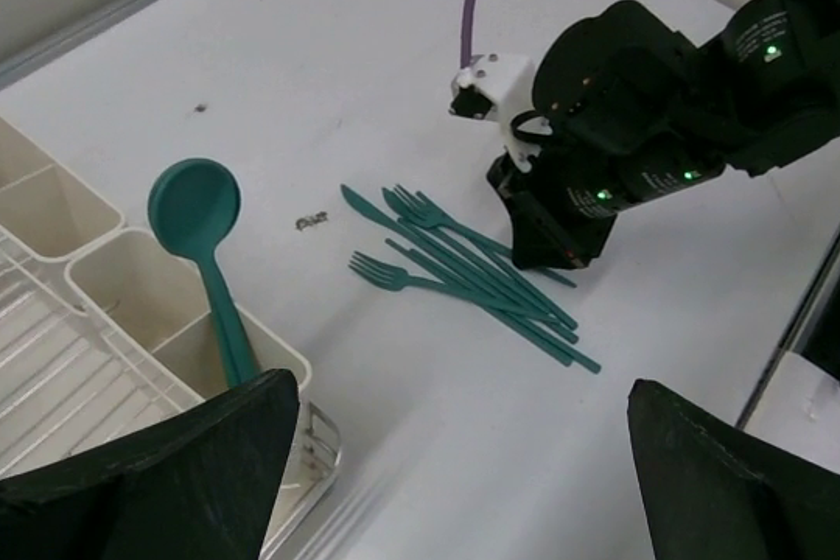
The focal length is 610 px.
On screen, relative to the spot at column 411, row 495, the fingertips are higher.
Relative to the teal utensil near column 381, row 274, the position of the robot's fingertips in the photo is lower.
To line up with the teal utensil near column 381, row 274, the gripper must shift left.
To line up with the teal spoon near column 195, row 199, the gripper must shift left.
